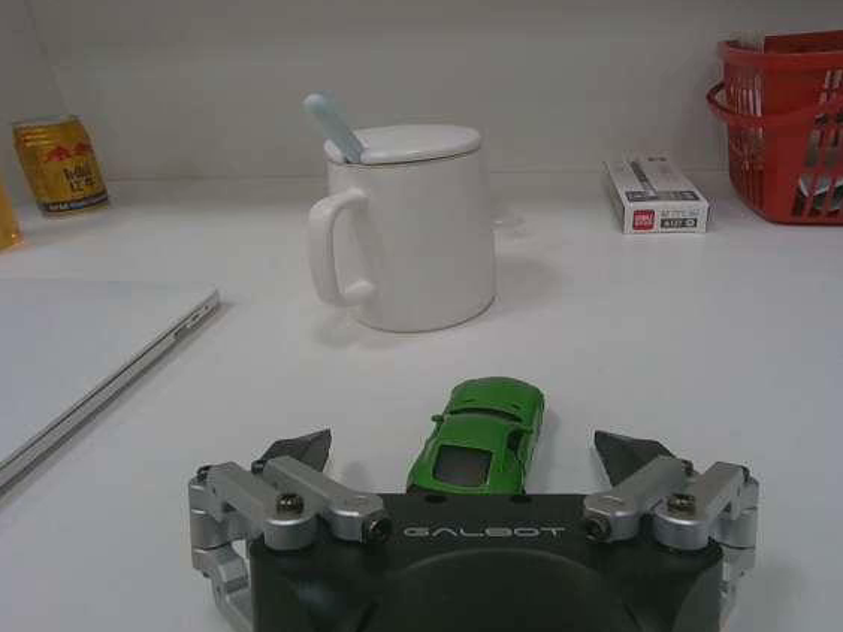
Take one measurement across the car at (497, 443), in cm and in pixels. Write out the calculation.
Physical span ≈ 3.6 cm
Edges: (434, 428), (533, 452)
Span in the image = √((533 - 434)² + (452 - 428)²) = 102 px
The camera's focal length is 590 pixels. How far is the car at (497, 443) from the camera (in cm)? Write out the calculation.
Depth = focal length × physical span / span in the image = 590 × 3.6 / 102 = 20.8 cm
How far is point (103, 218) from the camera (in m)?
0.573
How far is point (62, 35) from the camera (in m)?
0.655
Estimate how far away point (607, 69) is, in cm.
54.4
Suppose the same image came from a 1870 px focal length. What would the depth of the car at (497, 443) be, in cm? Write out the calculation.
Depth = focal length × physical span / span in the image = 1870 × 3.6 / 102 = 66.0 cm
